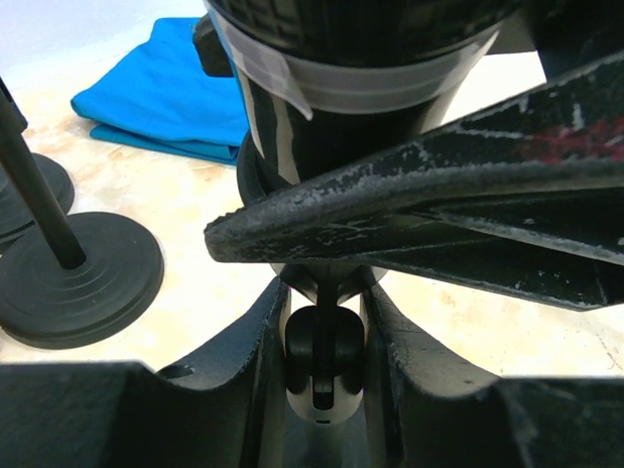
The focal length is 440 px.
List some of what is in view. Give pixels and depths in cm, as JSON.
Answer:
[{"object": "clip joint", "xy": [324, 350], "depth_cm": 11.1}, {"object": "black microphone", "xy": [345, 53], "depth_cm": 5.6}]

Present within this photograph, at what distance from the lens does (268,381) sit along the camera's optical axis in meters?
0.08

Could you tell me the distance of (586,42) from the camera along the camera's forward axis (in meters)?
0.08

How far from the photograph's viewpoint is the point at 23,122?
0.23 m

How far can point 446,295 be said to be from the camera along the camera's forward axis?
1.079 ft

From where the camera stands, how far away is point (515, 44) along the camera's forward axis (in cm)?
9.3

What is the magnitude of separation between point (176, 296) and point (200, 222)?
74 mm

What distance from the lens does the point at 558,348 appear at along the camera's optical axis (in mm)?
301

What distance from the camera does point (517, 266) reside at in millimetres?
88

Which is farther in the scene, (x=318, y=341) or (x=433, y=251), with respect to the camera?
(x=318, y=341)

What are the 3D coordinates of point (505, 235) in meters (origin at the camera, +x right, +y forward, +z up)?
(0.031, 0.069, 0.000)

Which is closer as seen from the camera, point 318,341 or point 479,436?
point 479,436

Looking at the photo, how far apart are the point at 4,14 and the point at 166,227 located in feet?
1.10

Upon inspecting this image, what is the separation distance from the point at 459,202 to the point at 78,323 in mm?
280

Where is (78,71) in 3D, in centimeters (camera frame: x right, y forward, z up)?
(-27.6, 51.9, 19.2)

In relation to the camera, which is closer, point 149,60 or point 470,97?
point 149,60

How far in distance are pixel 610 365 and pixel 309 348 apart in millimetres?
284

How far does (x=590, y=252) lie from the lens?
0.231 feet
